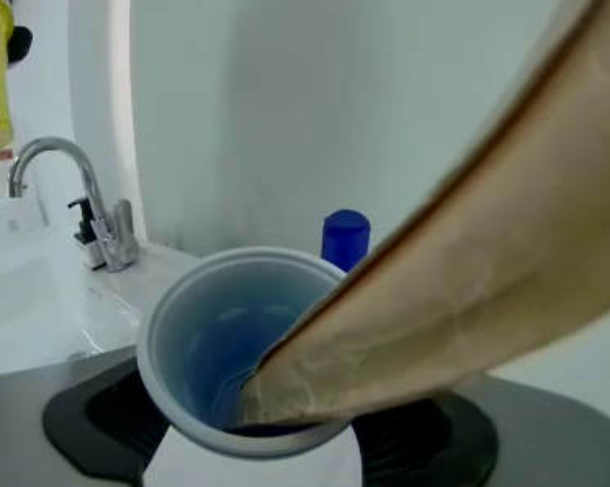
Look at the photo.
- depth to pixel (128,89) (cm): 48
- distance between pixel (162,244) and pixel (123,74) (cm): 50
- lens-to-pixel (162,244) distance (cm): 63
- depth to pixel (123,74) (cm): 46
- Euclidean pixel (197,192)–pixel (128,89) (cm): 38
